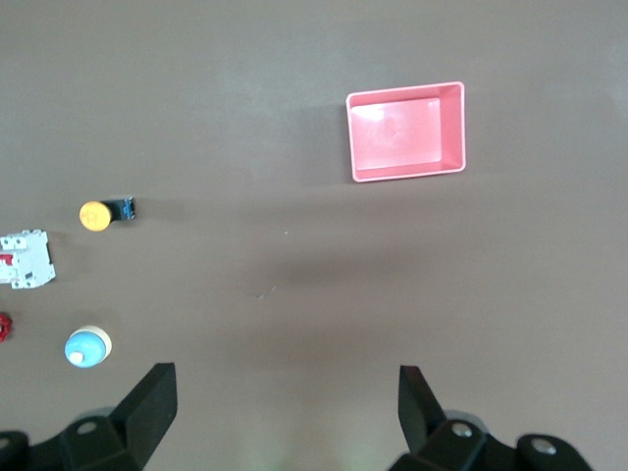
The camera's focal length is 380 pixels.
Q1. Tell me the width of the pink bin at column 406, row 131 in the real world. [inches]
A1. 6

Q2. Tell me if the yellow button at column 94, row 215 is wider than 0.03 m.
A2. yes

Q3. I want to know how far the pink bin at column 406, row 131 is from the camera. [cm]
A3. 54

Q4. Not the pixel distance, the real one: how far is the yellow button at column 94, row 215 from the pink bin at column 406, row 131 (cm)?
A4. 44

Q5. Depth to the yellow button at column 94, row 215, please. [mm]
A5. 493

